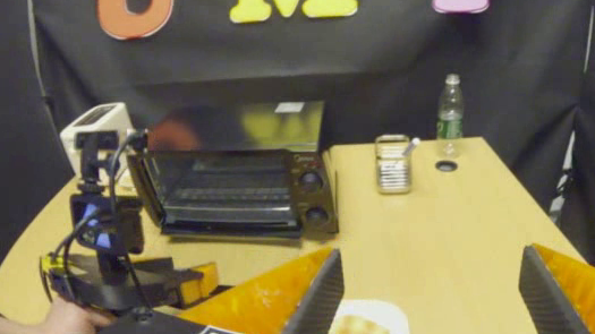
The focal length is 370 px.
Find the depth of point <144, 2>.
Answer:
90.5 cm
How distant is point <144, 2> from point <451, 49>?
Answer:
93.2 cm
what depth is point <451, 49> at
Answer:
89.2 cm
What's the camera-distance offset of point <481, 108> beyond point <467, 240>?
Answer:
39.7 cm
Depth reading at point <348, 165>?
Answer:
86.2 cm
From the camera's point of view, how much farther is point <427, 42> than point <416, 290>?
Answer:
38.6 cm
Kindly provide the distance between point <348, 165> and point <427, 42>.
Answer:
44.7 cm
